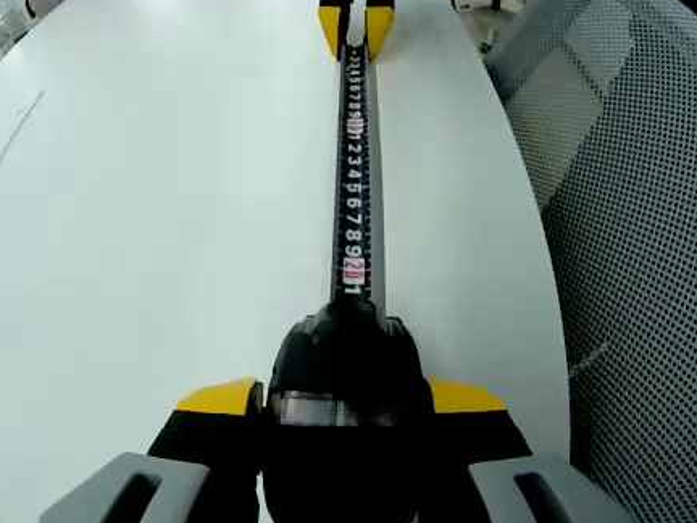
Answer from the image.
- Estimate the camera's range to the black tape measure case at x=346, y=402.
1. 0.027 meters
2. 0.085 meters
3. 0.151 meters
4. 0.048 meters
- 2
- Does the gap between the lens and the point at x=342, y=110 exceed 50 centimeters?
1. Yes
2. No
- 2
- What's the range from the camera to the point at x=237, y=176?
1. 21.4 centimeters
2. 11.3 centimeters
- 1
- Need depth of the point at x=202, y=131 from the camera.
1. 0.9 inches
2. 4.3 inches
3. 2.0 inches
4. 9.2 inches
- 4
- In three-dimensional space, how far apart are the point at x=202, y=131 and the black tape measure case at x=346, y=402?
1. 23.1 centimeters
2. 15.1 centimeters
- 1
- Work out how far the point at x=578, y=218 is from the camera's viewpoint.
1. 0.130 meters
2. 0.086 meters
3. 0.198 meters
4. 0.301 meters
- 3
